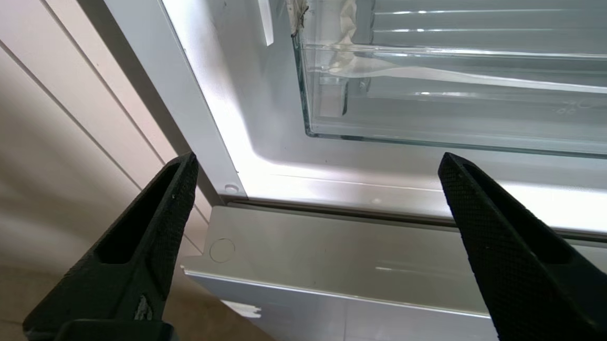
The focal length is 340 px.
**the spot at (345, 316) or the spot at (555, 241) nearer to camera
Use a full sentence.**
Looking at the spot at (345, 316) and the spot at (555, 241), the camera sits closer to the spot at (555, 241).

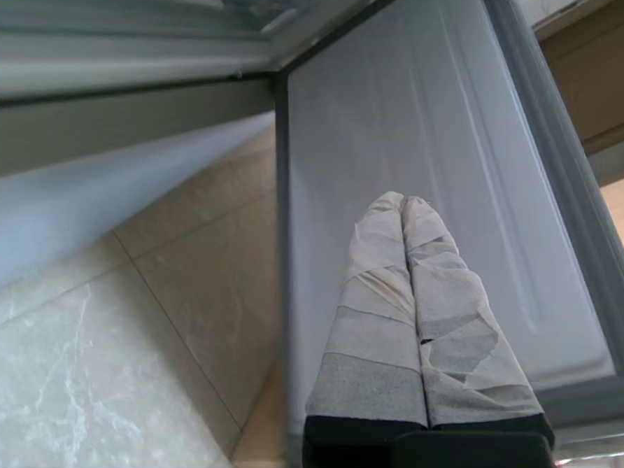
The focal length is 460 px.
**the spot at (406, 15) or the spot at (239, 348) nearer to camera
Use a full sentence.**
Looking at the spot at (406, 15) and the spot at (239, 348), the camera sits closer to the spot at (406, 15).

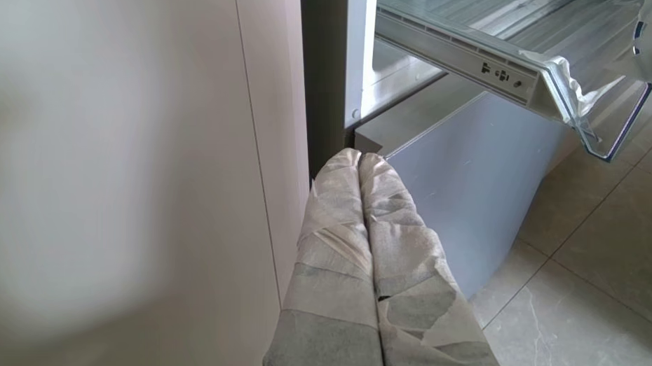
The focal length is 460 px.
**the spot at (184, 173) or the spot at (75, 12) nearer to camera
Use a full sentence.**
Looking at the spot at (184, 173) and the spot at (75, 12), the camera sits closer to the spot at (75, 12).

